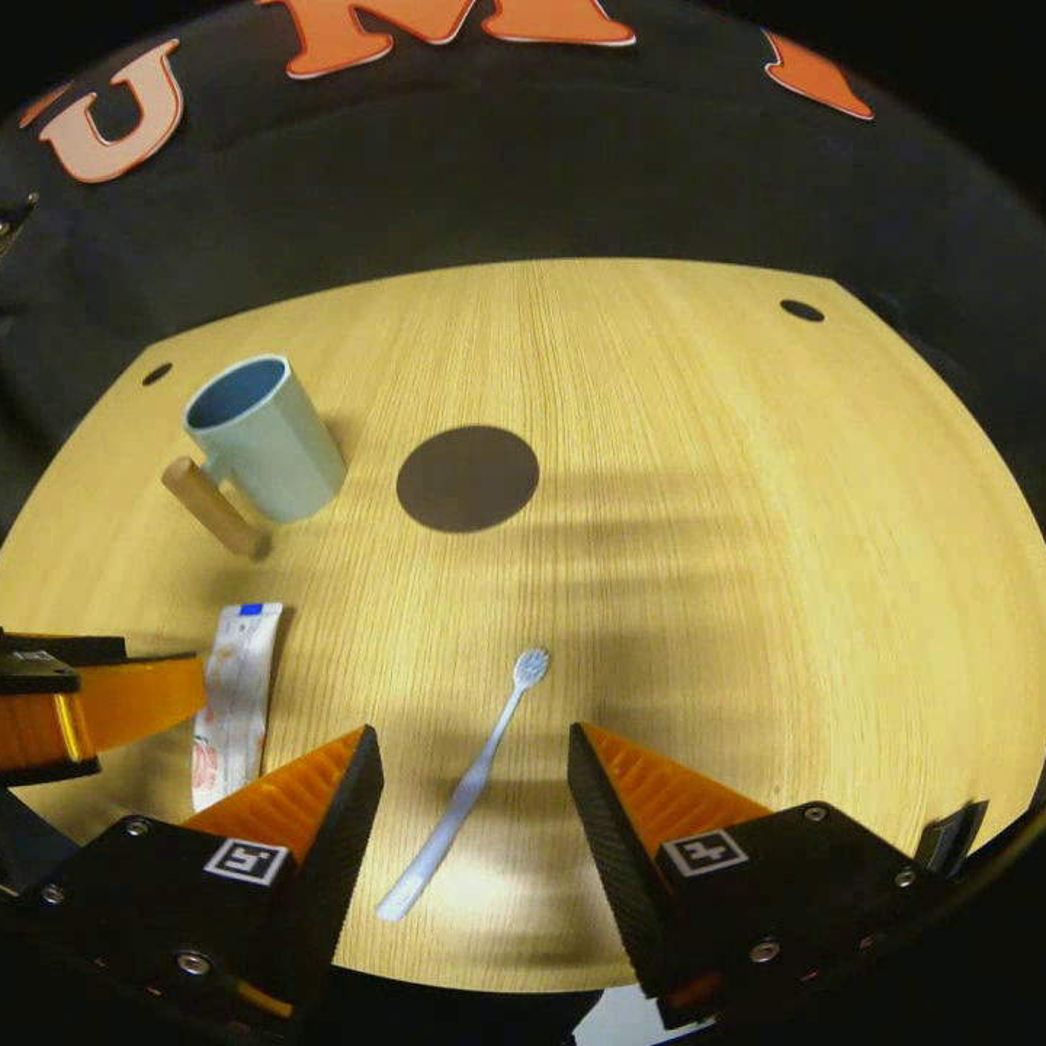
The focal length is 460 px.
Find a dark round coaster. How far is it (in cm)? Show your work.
Pixel: (474, 469)
Opposite edges: (398, 479), (538, 479)
Size in pixels = 538 − 398 = 140 px
Physical size ≈ 8.6 cm
Distance from the camera = focal length × physical size ÷ size in pixels = 460 × 8.6 ÷ 140 = 28.3 cm
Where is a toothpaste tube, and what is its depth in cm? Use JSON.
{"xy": [228, 724], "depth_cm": 19.8}
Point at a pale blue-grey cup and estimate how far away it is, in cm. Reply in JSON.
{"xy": [254, 423], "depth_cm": 22.0}
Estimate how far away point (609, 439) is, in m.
0.28
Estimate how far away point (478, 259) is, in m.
0.46
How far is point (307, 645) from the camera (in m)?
0.23
